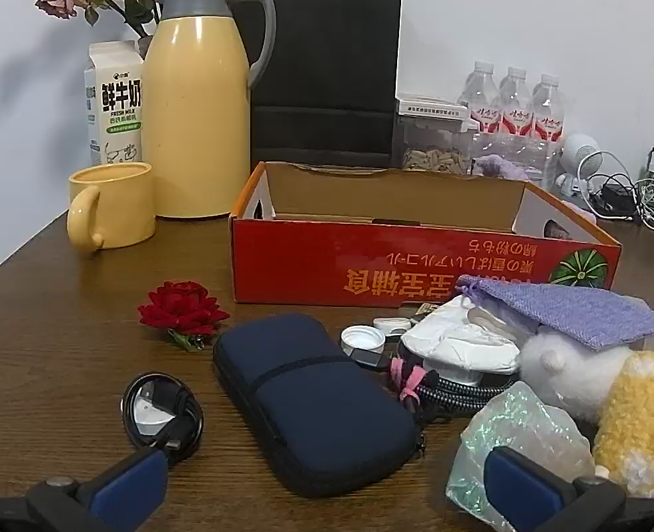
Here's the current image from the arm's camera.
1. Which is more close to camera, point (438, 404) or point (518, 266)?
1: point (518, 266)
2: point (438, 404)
2: point (438, 404)
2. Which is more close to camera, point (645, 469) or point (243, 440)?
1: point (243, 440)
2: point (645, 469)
2: point (645, 469)
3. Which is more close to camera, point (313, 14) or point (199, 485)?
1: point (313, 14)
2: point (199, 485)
2: point (199, 485)
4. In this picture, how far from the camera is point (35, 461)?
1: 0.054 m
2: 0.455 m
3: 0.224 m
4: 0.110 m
3: 0.224 m
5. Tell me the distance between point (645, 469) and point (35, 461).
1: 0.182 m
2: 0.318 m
2: 0.318 m
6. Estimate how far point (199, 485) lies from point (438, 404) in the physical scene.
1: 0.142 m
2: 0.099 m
1: 0.142 m
